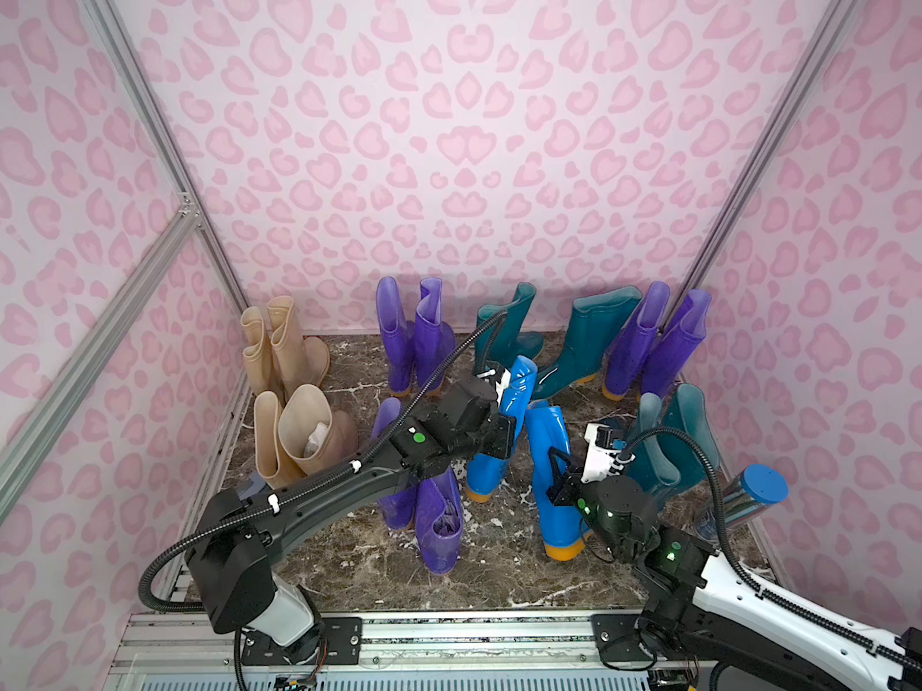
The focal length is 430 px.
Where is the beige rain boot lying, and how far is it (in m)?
(265, 401), 0.777 m
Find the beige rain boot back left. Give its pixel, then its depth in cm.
(252, 319), 90.1 cm
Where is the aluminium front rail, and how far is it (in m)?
(548, 650), 0.741 m
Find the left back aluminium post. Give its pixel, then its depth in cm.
(226, 302), 113.4 cm
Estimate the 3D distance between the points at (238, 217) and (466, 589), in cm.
94.2
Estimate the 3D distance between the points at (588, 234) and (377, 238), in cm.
51.2
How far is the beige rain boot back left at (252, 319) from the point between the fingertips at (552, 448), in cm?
65.4
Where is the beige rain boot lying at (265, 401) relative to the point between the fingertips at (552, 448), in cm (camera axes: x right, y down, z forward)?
-51.3, -8.2, 1.4
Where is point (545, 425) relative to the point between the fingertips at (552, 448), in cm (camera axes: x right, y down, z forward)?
-1.5, -4.1, -1.3
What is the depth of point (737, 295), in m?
0.996
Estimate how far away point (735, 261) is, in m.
1.005
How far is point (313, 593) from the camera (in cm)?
80.7
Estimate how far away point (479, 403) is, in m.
0.572
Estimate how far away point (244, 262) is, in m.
1.091
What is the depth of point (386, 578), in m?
0.821
